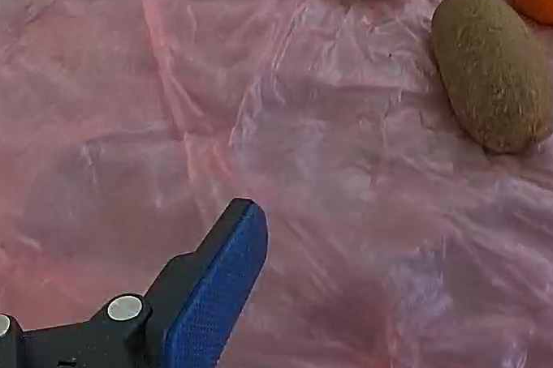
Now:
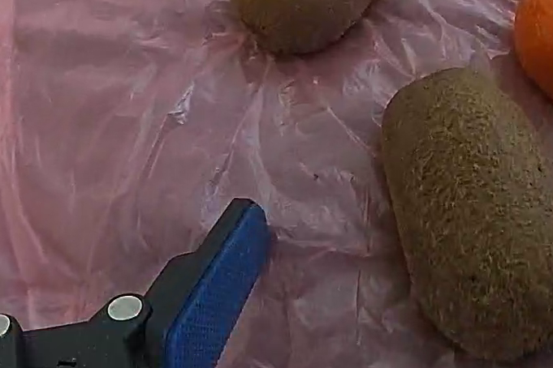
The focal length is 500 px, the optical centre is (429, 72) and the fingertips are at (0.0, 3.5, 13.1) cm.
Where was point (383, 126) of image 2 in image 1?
[430, 26]
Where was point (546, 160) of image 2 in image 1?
[528, 34]
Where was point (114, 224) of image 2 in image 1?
[257, 88]
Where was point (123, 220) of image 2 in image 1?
[263, 85]
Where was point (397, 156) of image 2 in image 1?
[443, 32]
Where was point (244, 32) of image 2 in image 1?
out of view
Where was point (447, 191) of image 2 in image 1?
[475, 43]
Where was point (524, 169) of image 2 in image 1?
[518, 34]
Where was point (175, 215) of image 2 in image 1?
[302, 79]
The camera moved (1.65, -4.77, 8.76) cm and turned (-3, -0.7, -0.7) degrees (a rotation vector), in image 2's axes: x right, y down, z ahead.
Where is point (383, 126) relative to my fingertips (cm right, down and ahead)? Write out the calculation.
Same point in image 1: (430, 26)
Lens distortion: small
Without the rotation = (430, 26) rotated by (3, 0.7, 0.7) degrees = (437, -1)
Disparity in y = -1 - 126 = -127 px
Pixels from centre = -1 - 72 = -73 px
Depth = (focal length * move down - pixels from centre * move ahead) / disparity = (500 * (-4.77) - (-73) * 8.76) / (-127) = (-2385 - (-639.48)) / (-127) = -1745.52 / (-127) = 13.7 cm
Right of the camera = (x - centre x) * depth / focal length = (383 - 429) * 13.7 / 500 = -1.3 cm
Down from the camera = (y - centre y) * depth / focal length = (126 - 72) * 13.7 / 500 = 1.5 cm
From the fingertips = (right, down, depth) - fingertips = (-1.3, 1.5, 13.7) - (0.0, 3.5, 13.1) = (-1.3, -2.0, 0.6) cm
Between the fingers? maybe
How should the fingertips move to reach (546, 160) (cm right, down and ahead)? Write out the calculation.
Same point in image 1: (528, 34)
Lens distortion: small
Without the rotation = (528, 34) rotated by (3, 0.7, 0.7) degrees = (536, 9)
Disparity in y = 9 - 160 = -151 px
Pixels from centre = 9 - 72 = -63 px
Depth = (focal length * move down - pixels from centre * move ahead) / disparity = (500 * (-4.77) - (-63) * 8.76) / (-151) = (-2385 - (-551.88)) / (-151) = -1833.12 / (-151) = 12.1 cm
Right of the camera = (x - centre x) * depth / focal length = (546 - 429) * 12.1 / 500 = 2.8 cm
Down from the camera = (y - centre y) * depth / focal length = (160 - 72) * 12.1 / 500 = 2.1 cm
From the fingertips = (right, down, depth) - fingertips = (2.8, 2.1, 12.1) - (0.0, 3.5, 13.1) = (2.8, -1.4, -1.0) cm
Between the fingers? maybe
